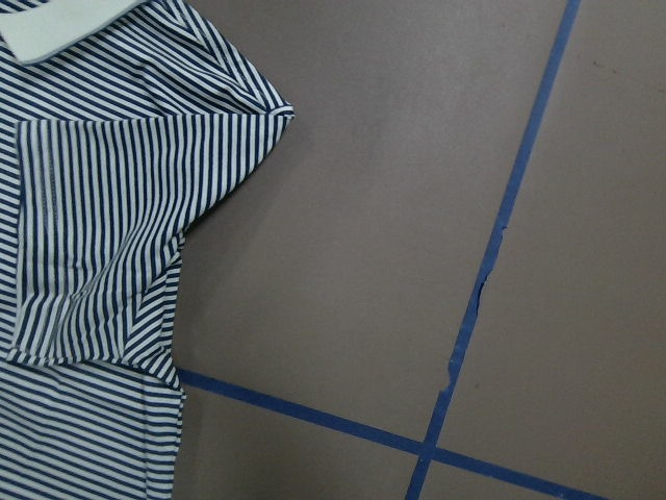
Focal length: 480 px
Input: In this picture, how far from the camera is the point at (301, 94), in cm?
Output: 35.2cm
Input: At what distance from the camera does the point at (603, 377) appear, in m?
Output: 0.371m
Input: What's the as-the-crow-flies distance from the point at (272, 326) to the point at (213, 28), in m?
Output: 0.213m
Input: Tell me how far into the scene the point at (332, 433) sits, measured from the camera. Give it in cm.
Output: 34.7cm
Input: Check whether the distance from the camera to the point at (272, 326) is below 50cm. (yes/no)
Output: Yes
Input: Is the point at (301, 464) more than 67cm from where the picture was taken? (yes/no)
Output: No
